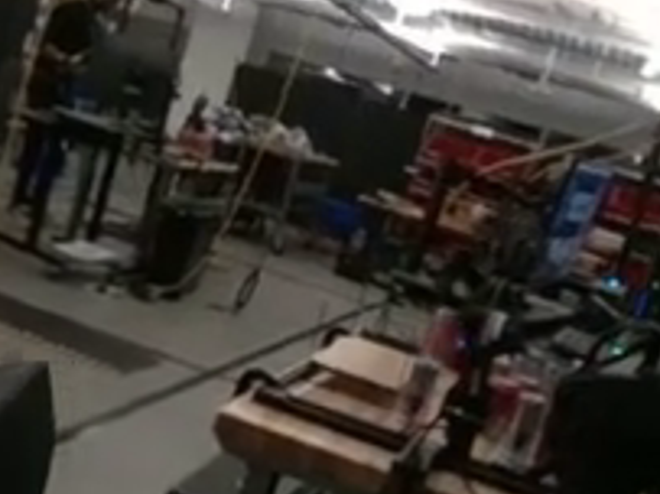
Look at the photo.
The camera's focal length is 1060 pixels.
Question: What distance is there between the surface at 645,417 and the surface at 222,73? Use feet.
Answer: 17.7 feet

Question: Estimate the camera's range to the surface at 645,417. Use feet.
Answer: 2.2 feet

Question: The surface at 186,92 or the surface at 567,391, which one's closer?
Answer: the surface at 567,391

Question: Find the distance between the surface at 222,73 and the camera. Use feet.
Answer: 19.4 feet

Question: which is deeper the surface at 382,365 or the surface at 180,196
Answer: the surface at 180,196

